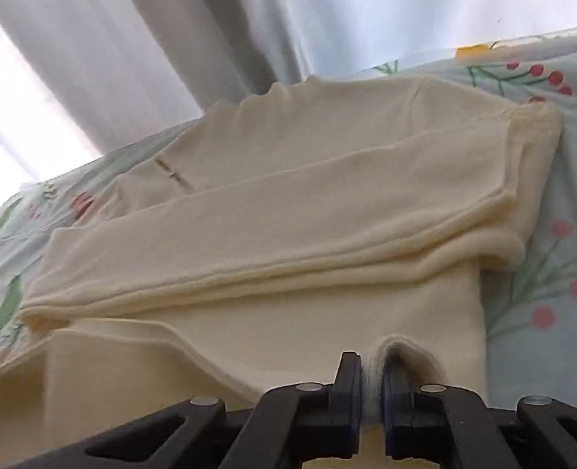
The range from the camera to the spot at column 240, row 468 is 0.066 m.
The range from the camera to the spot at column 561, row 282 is 0.197 m.
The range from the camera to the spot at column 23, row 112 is 0.631 m.
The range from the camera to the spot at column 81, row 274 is 0.390 m.
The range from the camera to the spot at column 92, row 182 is 0.551 m.
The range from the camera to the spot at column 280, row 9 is 0.448 m.
